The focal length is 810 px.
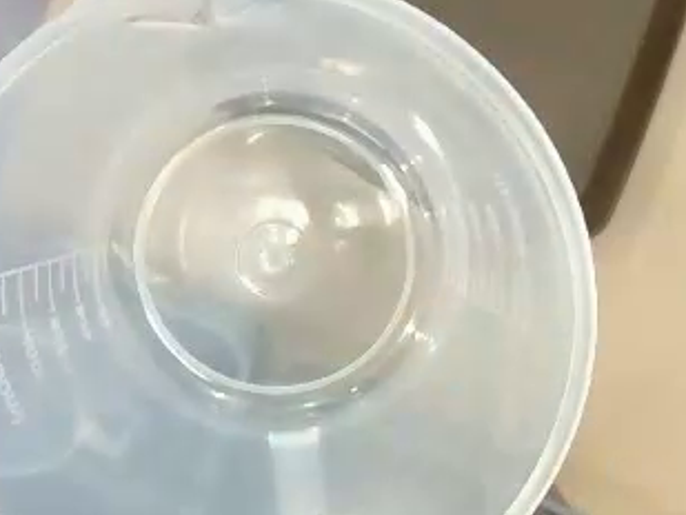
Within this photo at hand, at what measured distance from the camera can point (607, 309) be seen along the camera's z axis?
54.2 cm

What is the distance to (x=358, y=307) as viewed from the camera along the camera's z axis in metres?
0.176

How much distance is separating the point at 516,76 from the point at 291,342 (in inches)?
15.83

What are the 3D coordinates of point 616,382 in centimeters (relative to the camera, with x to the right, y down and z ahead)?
(19.5, 8.3, 54.4)

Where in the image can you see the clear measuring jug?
(251,274)

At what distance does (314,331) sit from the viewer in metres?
0.176

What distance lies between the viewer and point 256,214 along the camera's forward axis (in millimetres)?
171

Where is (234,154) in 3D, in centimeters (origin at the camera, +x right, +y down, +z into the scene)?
(-2.3, -2.2, 16.8)

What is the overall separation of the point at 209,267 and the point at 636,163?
1.424ft

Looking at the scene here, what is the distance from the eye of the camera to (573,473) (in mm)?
551

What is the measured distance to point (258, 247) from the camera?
0.566 feet

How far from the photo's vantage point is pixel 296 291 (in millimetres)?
175

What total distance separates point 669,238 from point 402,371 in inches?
16.63

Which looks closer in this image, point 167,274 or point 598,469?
point 167,274

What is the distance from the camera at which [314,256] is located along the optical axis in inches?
6.83

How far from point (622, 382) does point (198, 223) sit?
0.448 meters
